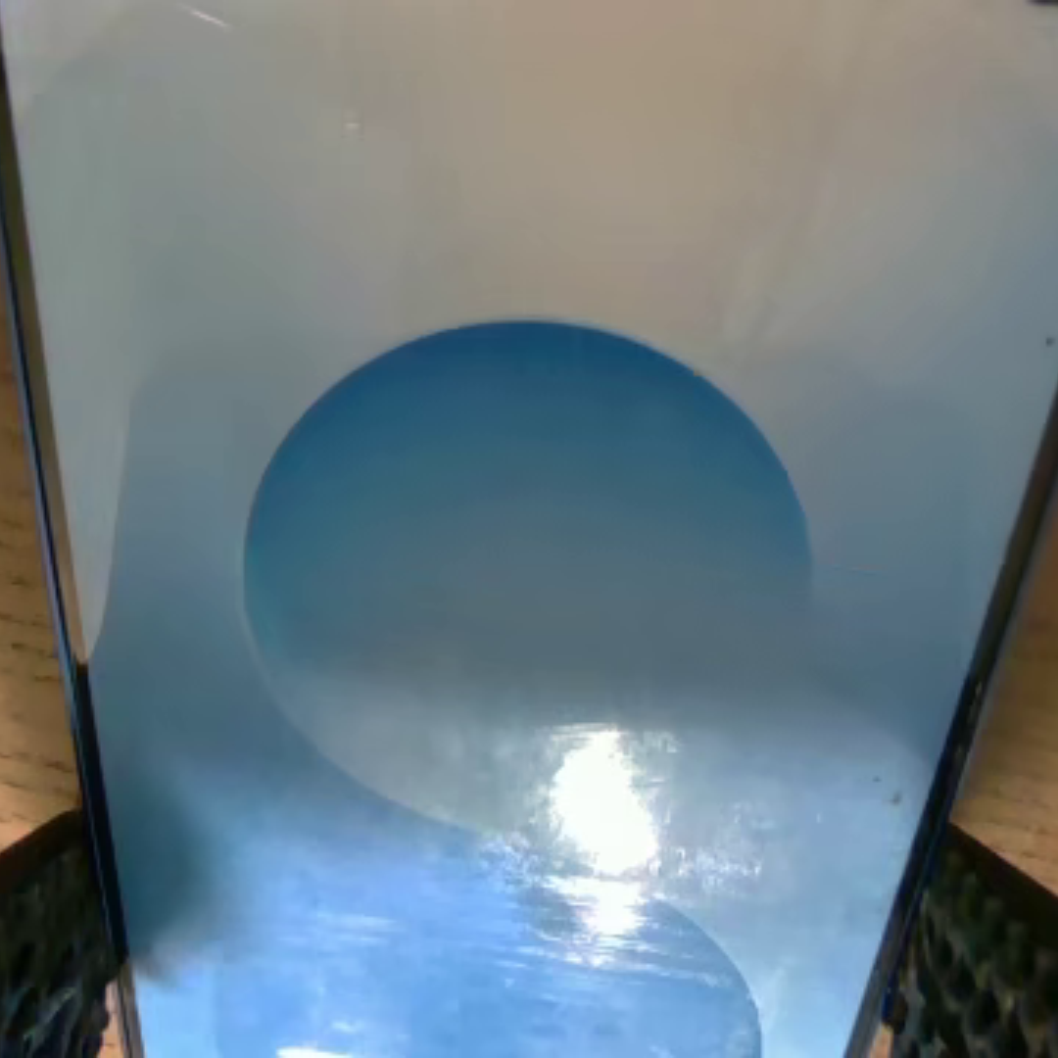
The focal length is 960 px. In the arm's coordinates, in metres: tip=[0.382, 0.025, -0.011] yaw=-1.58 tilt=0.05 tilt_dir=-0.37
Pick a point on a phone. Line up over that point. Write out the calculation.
Phone: pixel (559, 310)
Spot straight below the gripper: (502, 868)
Offset right in the picture ≈ 0.004 m
Offset up in the picture ≈ 0.057 m
Picture right, in the arm's axes = (cos(yaw), sin(yaw)) = (cos(-1.58), sin(-1.58)) = (-0.009, -1.000)
Picture up, in the arm's axes = (-sin(yaw), cos(yaw)) = (1.000, -0.009)
Move = offset right × picture right + offset up × picture up = 0.004 × (-0.009, -1.000) + 0.057 × (1.000, -0.009) = (0.057, -0.005) m
Goal = tip + move = (0.382, 0.025) + (0.057, -0.005) = (0.439, 0.020) m
Length of the move = √(0.057² + (-0.005)²) = 0.057 m
Lined up already (within 0.02 m)? 0.057 ≥ 0.02, so no
